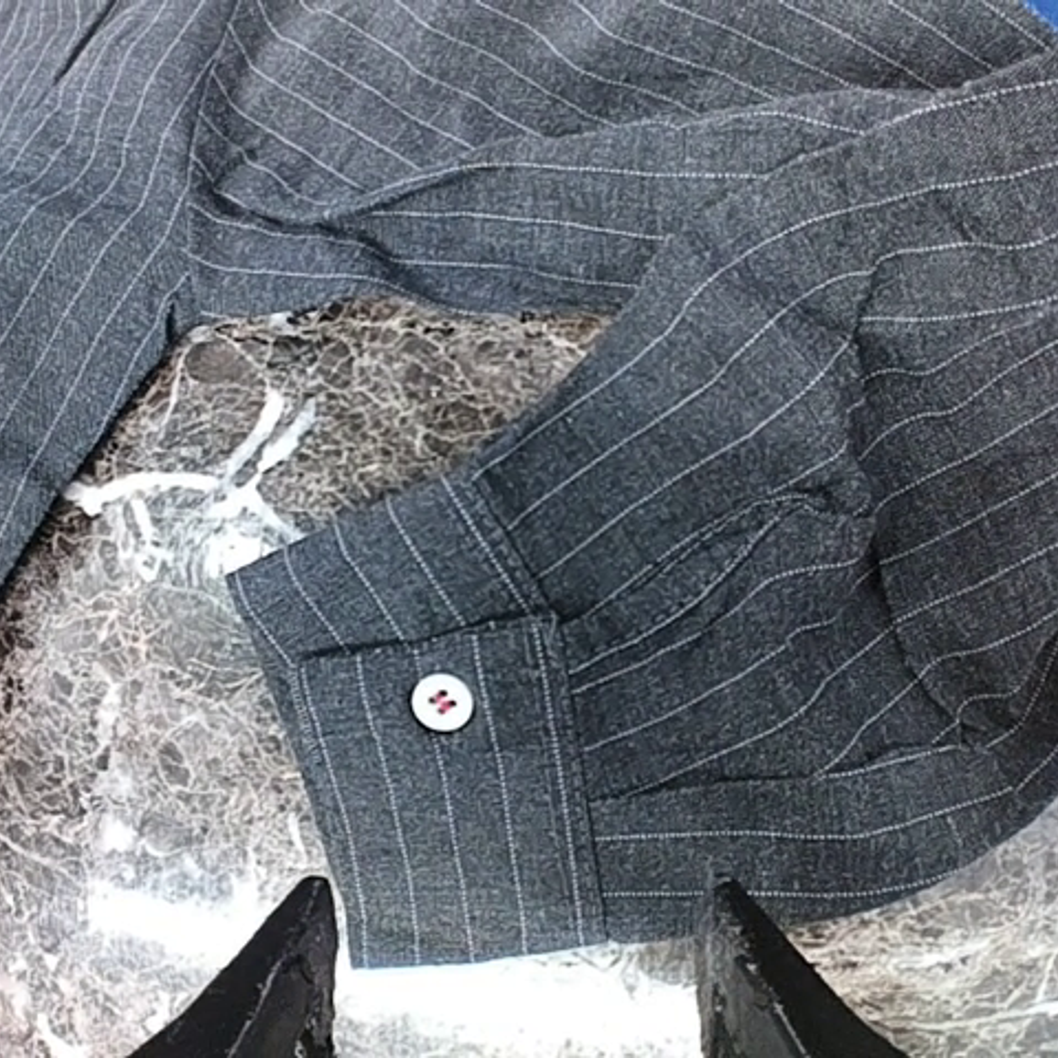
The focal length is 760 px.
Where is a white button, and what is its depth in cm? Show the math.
Location: (441, 702)
Endpoints: (411, 703), (474, 703)
Span in the image = 474 − 411 = 63 px
Physical span ≈ 1.2 cm
Distance = focal length × physical span ÷ span in the image = 760 × 1.2 ÷ 63 = 14.5 cm
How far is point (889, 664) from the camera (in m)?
0.132
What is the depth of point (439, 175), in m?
0.144
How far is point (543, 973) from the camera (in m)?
0.138
